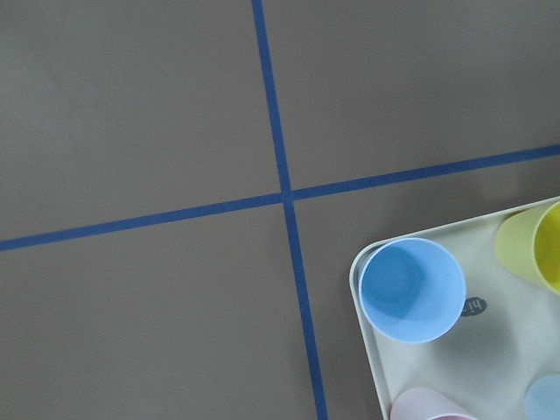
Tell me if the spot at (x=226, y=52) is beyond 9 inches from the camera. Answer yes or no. Yes
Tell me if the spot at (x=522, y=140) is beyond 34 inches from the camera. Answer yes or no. No
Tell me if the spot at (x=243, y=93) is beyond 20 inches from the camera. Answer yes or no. No
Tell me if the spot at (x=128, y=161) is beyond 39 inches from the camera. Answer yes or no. No
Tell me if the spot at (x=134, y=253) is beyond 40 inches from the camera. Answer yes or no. No
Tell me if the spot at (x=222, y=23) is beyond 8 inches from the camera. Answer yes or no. Yes
